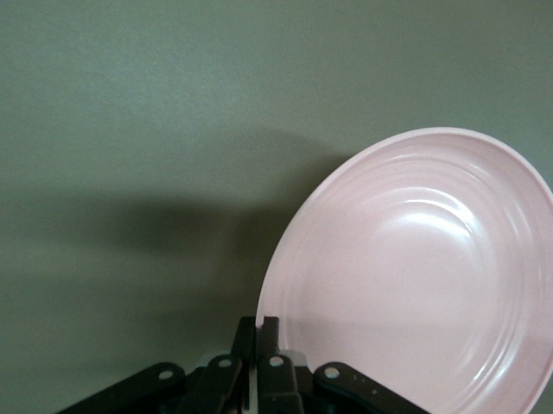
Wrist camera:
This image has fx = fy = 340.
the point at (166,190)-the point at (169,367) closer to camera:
point at (169,367)
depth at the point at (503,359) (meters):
0.20
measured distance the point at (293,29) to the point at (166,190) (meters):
0.13
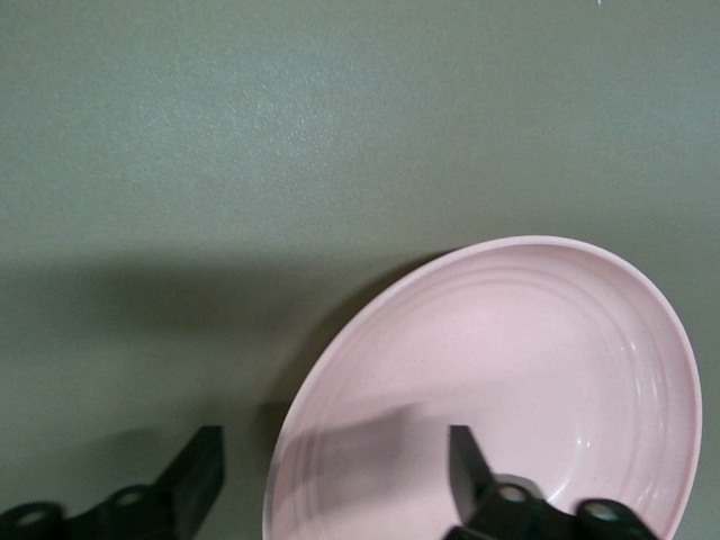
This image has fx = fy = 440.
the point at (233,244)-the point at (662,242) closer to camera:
point at (233,244)
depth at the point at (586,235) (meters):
0.20
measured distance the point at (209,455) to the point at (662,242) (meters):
0.22
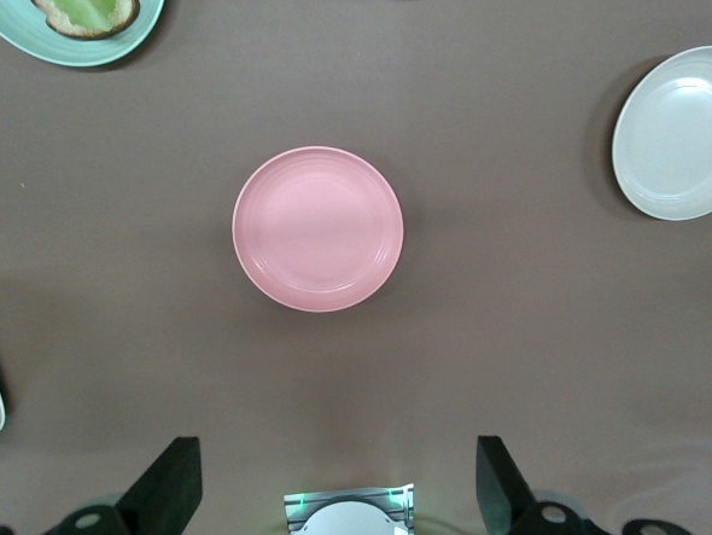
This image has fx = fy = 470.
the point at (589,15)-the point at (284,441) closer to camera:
point at (589,15)
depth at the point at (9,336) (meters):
0.59
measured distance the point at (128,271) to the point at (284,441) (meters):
0.31
